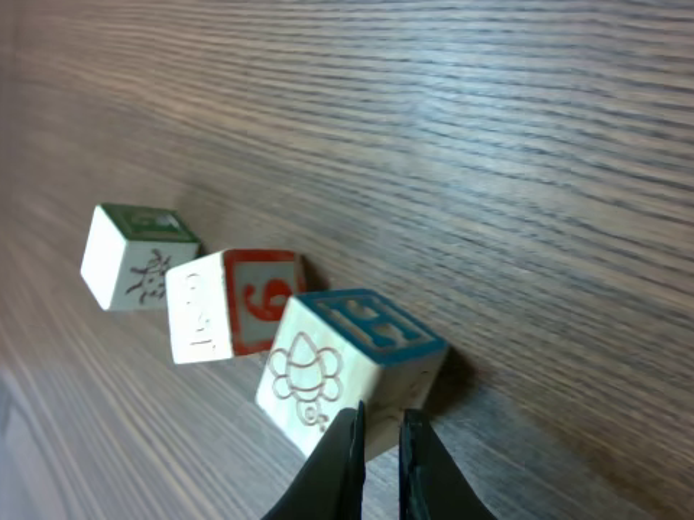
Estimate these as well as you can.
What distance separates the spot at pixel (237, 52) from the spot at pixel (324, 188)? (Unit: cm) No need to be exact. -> 7
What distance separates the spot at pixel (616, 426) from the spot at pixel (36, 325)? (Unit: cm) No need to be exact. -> 35
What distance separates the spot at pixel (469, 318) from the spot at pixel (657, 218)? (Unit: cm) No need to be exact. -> 5
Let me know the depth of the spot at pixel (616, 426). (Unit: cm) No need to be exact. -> 9
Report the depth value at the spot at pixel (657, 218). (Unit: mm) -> 84
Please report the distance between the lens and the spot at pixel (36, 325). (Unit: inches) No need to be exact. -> 13
